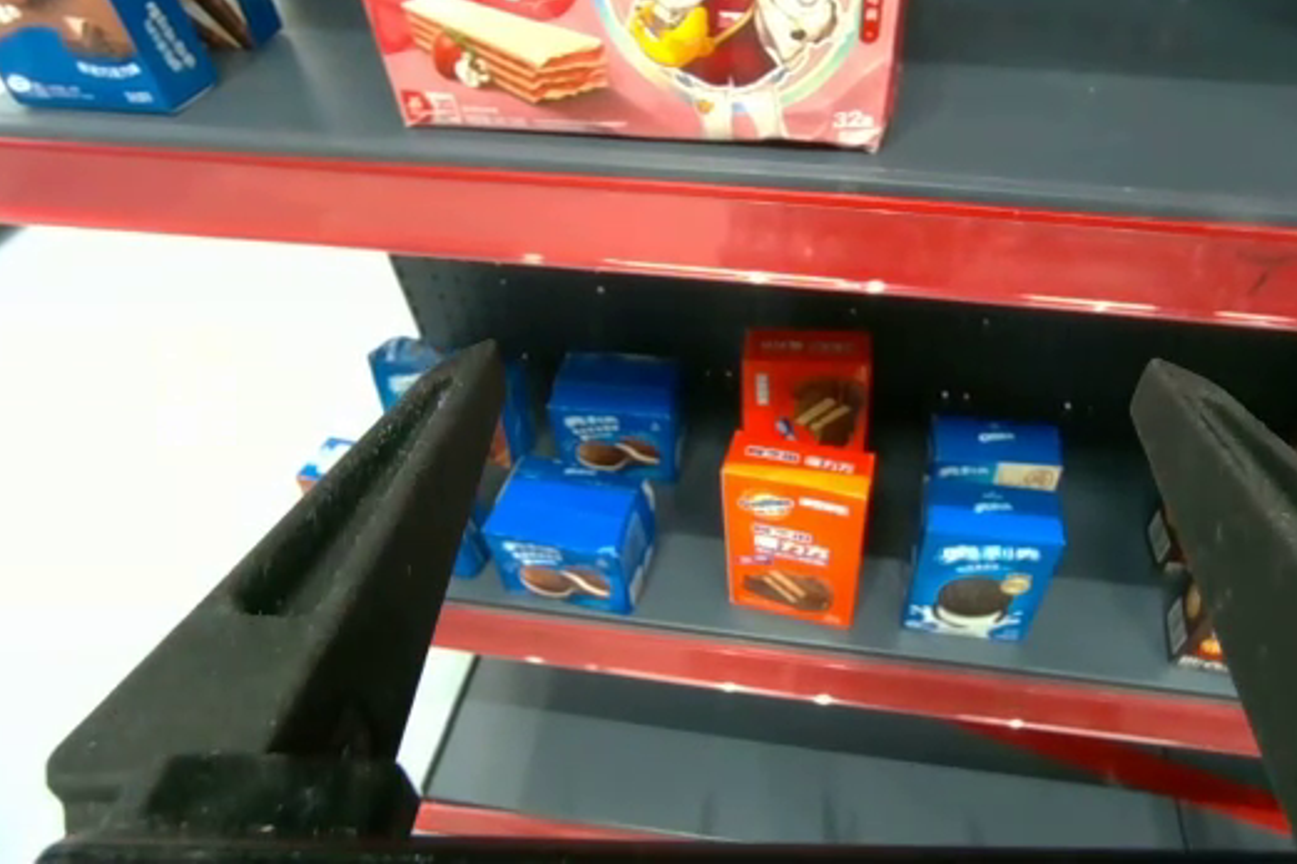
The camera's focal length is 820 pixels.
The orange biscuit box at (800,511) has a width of 10.2 cm.
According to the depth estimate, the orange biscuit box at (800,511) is 58.3 cm from the camera.
